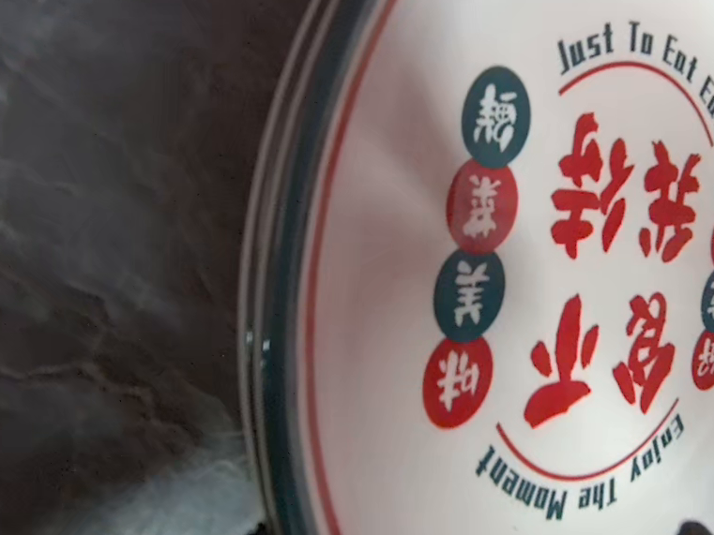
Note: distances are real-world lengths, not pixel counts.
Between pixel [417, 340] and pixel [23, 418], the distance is 0.060 m.
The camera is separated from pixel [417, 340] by 0.118 m.
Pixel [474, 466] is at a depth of 0.132 m.
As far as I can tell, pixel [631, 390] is 0.156 m from the camera.
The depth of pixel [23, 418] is 0.105 m.
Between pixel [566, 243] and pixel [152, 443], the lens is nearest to pixel [152, 443].
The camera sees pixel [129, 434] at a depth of 0.112 m.
